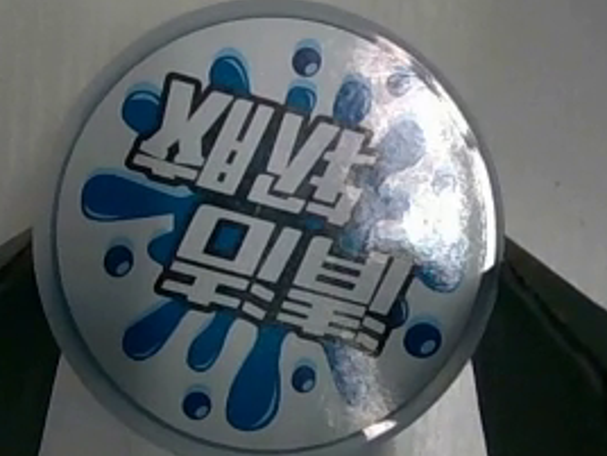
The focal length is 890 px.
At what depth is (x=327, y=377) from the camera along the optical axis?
117mm

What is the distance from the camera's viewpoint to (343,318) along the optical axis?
0.12 meters

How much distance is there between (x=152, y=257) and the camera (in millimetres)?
115

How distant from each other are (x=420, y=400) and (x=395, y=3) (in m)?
0.10

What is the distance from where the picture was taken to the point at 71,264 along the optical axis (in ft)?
0.38

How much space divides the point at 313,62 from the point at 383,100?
0.035ft

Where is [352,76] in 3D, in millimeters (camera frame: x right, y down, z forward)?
(6, -20, 116)

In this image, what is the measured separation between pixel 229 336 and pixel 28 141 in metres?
0.09

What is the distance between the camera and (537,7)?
19.8cm

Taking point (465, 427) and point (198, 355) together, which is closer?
point (198, 355)

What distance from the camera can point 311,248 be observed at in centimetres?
11.6

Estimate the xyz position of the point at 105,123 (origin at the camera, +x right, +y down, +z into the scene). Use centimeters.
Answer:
(-2.6, -1.4, 11.4)

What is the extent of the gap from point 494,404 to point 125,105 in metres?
0.07

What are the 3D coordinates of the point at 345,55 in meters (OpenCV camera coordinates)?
(0.006, -0.023, 0.116)

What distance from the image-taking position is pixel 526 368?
0.12 m

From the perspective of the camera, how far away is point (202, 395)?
11.5 centimetres

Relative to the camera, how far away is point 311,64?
11.6 centimetres

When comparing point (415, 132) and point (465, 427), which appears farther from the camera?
point (465, 427)

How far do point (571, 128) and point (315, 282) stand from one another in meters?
0.11

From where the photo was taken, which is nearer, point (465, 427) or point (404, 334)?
point (404, 334)
